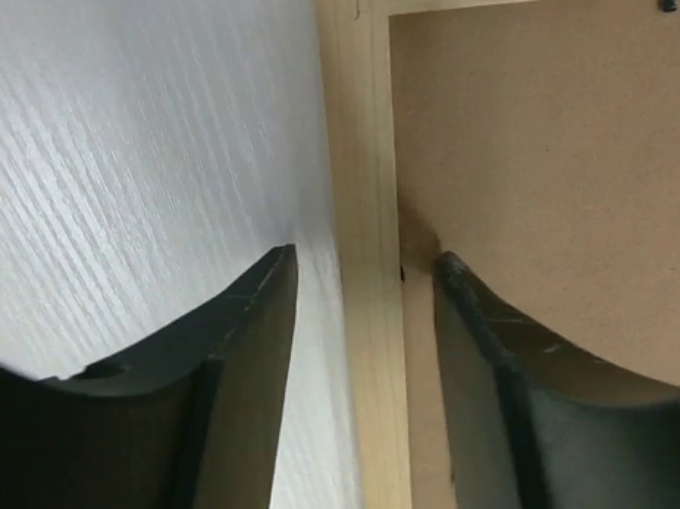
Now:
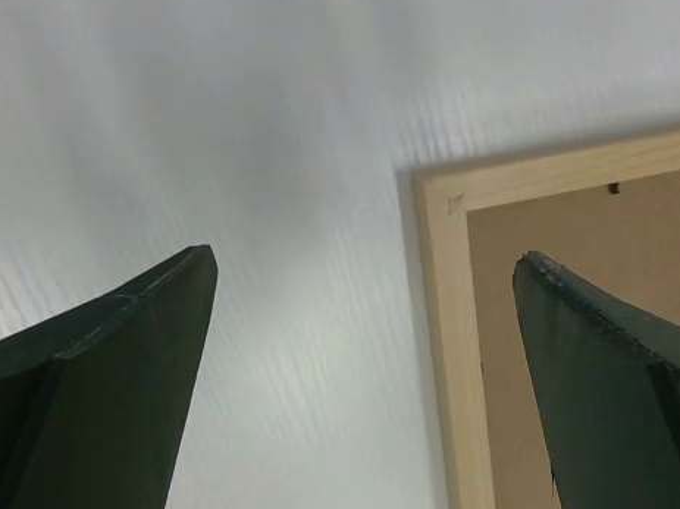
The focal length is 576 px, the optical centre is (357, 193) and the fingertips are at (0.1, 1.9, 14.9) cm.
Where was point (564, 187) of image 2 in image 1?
out of view
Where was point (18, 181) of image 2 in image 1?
out of view
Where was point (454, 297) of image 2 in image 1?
[359, 163]
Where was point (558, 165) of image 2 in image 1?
out of view
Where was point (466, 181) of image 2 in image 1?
out of view
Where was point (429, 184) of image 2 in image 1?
out of view
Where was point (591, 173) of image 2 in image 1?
out of view
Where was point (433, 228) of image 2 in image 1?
[335, 38]
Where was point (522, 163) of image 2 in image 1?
out of view
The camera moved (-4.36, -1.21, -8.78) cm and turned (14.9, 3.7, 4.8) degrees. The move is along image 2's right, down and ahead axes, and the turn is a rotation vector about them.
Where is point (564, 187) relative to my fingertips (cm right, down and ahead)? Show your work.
Match in image 1: out of view, so can't triangulate
Depth ≈ 21.9 cm
Right of the camera = (x - centre x) × depth / focal length = (564 - 357) × 21.9 / 576 = 7.9 cm
Down from the camera = (y - centre y) × depth / focal length = (187 - 193) × 21.9 / 576 = -0.2 cm
From the fingertips = (right, down, depth) - fingertips = (7.9, -0.2, 21.9) - (0.1, 1.9, 14.9) = (7.8, -2.1, 7.0) cm
Would closing now pinch that exact spot? no
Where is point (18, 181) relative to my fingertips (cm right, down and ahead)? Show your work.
Match in image 1: out of view, so can't triangulate
Depth ≈ 19.1 cm
Right of the camera ≈ -11.4 cm
Down from the camera ≈ -0.4 cm
From the fingertips = (right, down, depth) - fingertips = (-11.4, -0.4, 19.1) - (0.1, 1.9, 14.9) = (-11.5, -2.3, 4.2) cm
Would closing now pinch that exact spot? no
